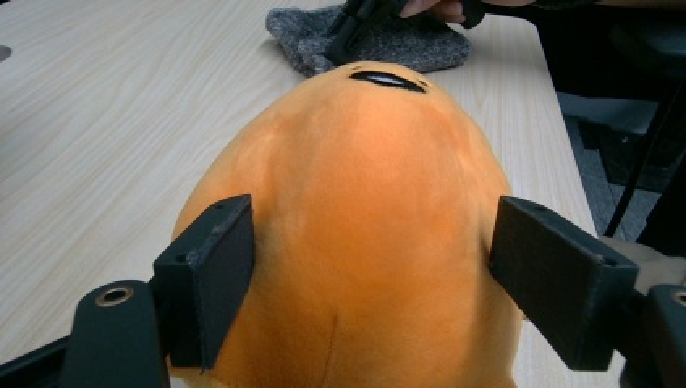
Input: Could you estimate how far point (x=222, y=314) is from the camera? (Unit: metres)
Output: about 0.074 m
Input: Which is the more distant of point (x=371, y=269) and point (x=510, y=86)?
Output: point (x=510, y=86)
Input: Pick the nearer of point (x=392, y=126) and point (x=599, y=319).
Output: point (x=599, y=319)
